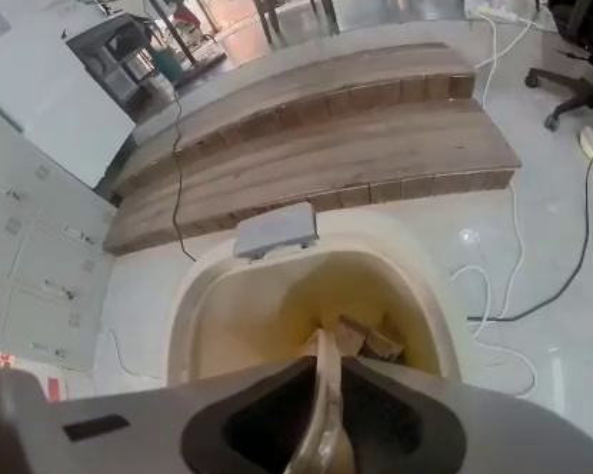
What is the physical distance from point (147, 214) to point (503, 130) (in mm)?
1492

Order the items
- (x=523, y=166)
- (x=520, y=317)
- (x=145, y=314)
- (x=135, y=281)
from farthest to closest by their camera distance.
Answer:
(x=135, y=281), (x=145, y=314), (x=523, y=166), (x=520, y=317)

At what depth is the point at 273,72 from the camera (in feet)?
2.843

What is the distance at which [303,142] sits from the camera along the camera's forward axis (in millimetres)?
694

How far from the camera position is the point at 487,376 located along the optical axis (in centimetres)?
29.6

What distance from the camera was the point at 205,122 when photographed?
2.899 feet

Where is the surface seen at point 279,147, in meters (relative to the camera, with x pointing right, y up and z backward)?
(-0.063, 0.308, -0.728)

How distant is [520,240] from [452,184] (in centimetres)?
24.0

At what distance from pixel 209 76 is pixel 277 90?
0.550 meters

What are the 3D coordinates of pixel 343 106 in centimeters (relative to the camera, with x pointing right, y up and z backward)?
(14.8, 44.7, -66.5)

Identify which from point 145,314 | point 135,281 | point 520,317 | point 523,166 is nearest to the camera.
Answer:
point 520,317

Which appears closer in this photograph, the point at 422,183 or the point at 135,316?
the point at 422,183

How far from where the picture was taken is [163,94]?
1311mm

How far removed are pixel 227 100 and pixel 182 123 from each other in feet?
0.974

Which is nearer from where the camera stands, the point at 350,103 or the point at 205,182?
the point at 350,103

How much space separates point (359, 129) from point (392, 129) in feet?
0.337

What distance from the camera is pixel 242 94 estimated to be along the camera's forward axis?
87.5cm

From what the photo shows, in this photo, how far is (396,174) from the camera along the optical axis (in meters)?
0.502

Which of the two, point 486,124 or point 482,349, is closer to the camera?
point 482,349

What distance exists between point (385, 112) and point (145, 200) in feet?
3.695

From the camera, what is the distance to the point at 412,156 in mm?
509

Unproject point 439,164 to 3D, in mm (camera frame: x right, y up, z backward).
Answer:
(358, 192, -467)

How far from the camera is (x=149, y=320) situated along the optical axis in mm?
742
